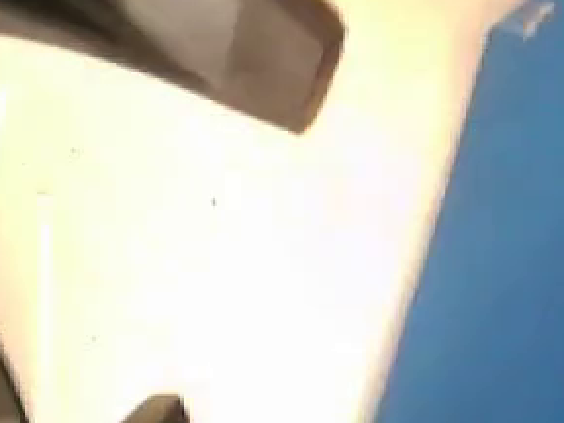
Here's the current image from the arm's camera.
Query: What's farther from the viewpoint: the surface at (380, 212) or the surface at (46, 171)? Tell me briefly.
Result: The surface at (46, 171) is farther.
Query: What's farther from the viewpoint: the surface at (183, 192) or the surface at (492, 34)? Tell me briefly.
Result: The surface at (183, 192) is farther.
Query: What's farther from the viewpoint: the surface at (132, 85) or the surface at (292, 296)? Tell me briefly.
Result: The surface at (132, 85) is farther.
Query: I'd like the distance from the camera to the surface at (271, 185). Report lengths in millimetres. Roughly is fine. Tell me briefly.
Result: The camera is 299 mm from the surface at (271, 185).
Query: I want to know how far the surface at (46, 171) is from the surface at (292, 296). Report lengths in millimetres. Roughly is fine. Tell me briefly.
Result: approx 192 mm
